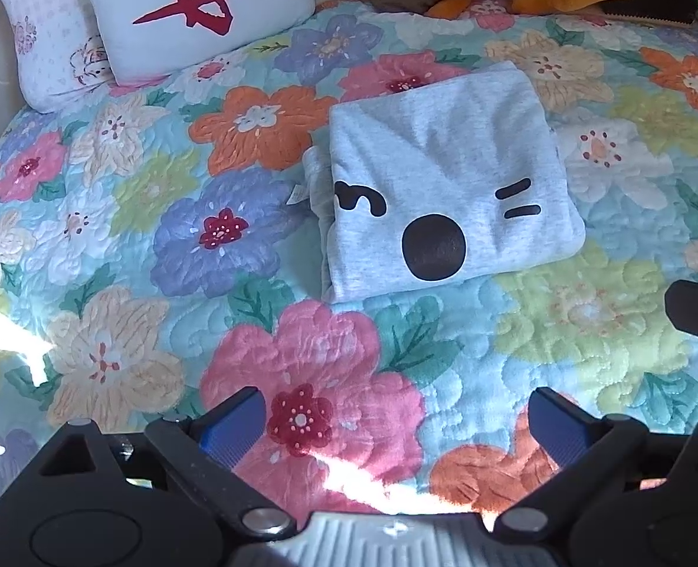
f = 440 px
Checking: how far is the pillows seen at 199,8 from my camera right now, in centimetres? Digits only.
51.9

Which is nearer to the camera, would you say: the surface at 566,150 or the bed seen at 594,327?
bed seen at 594,327

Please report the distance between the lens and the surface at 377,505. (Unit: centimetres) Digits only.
23.6

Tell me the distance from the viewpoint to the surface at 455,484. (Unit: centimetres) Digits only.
23.3

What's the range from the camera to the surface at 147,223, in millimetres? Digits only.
423

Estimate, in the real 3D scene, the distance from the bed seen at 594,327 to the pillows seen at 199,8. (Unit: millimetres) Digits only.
626

